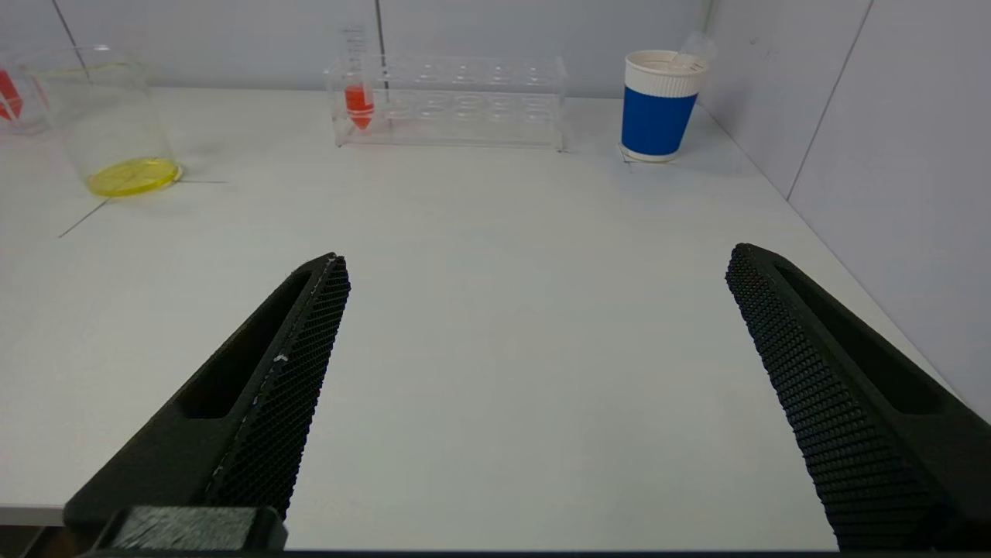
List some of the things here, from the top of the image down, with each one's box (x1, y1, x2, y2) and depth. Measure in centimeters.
1. test tube: [340, 0, 374, 130], 50.4 cm
2. clear plastic beaker: [20, 46, 180, 197], 38.5 cm
3. blue paper cup: [621, 50, 708, 162], 46.2 cm

